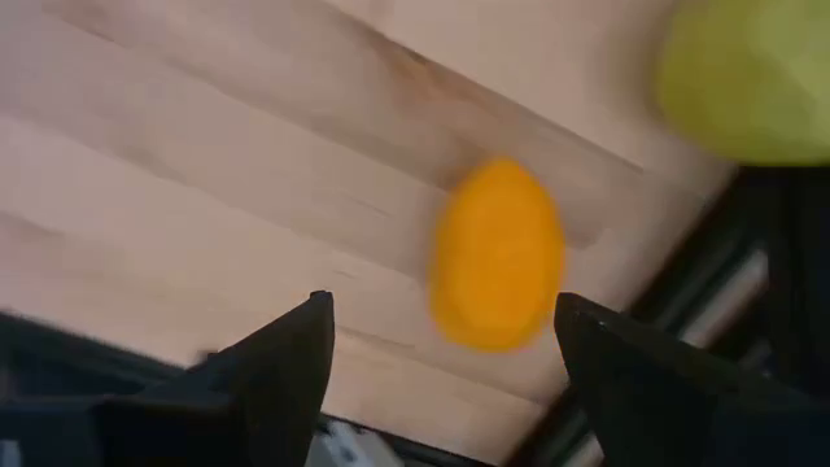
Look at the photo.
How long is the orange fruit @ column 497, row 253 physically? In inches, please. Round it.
It comes to about 3 in.
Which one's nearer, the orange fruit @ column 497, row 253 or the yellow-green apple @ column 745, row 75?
Going with the yellow-green apple.
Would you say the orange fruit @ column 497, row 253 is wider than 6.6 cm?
No.
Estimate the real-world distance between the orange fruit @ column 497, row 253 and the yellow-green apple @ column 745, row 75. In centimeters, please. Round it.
9 cm or so.
